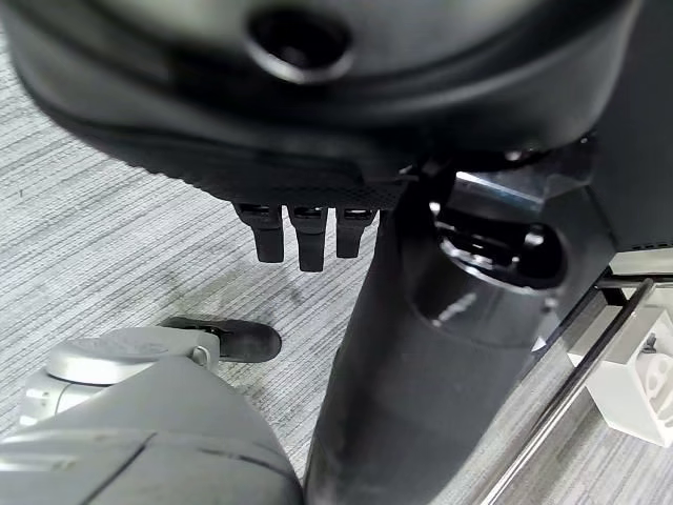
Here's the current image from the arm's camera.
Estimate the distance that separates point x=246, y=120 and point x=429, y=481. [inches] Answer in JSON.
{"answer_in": 3.4}

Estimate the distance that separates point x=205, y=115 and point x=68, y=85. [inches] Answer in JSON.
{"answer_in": 0.8}

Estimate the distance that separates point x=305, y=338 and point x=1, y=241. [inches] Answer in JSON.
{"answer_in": 19.2}

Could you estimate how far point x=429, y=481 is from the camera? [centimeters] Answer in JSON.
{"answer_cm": 7.6}

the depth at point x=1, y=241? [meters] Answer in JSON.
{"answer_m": 0.464}

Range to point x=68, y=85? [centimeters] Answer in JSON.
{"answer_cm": 4.9}

